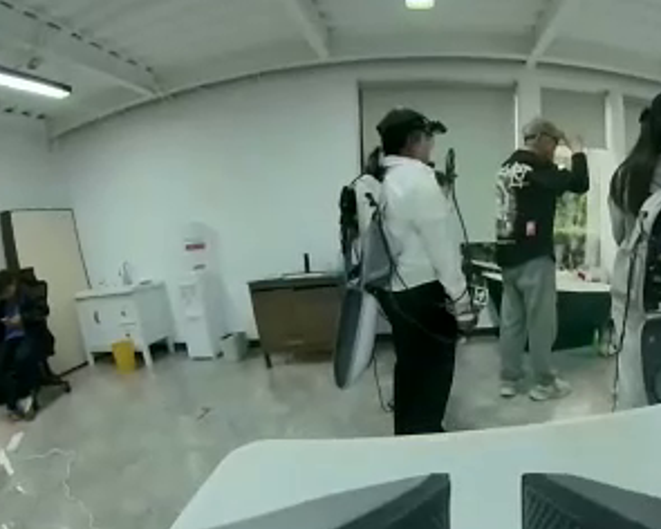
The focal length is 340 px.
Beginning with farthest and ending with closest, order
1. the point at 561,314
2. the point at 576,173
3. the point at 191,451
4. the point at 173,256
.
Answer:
the point at 173,256 > the point at 561,314 > the point at 191,451 > the point at 576,173

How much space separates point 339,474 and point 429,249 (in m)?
0.82

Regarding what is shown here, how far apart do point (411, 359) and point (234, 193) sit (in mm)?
2767

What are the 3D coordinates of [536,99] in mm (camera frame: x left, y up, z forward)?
(-1819, 1701, 2777)

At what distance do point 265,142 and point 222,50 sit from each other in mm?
953

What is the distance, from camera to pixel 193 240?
11.872 feet

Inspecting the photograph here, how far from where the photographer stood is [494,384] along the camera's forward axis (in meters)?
2.00

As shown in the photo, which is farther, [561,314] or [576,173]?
[561,314]

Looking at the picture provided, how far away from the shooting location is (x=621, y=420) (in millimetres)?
575

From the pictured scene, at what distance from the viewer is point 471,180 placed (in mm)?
3131

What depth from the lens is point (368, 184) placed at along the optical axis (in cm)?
126.3

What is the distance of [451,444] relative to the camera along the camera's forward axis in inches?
27.57

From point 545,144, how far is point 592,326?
1.71 m

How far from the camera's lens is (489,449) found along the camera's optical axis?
2.136 ft

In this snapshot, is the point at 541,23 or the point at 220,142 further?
the point at 220,142

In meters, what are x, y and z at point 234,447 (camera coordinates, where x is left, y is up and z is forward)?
(0.599, -0.978, 1.862)

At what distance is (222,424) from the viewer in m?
2.14

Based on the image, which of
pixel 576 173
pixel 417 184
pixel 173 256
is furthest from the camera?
pixel 173 256

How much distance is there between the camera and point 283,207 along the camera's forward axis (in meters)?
3.45

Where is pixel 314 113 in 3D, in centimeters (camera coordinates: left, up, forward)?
(20.9, 141.8, 332.3)

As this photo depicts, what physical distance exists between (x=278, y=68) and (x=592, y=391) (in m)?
3.77

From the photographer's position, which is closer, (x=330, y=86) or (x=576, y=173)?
(x=576, y=173)

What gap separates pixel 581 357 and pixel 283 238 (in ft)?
9.55
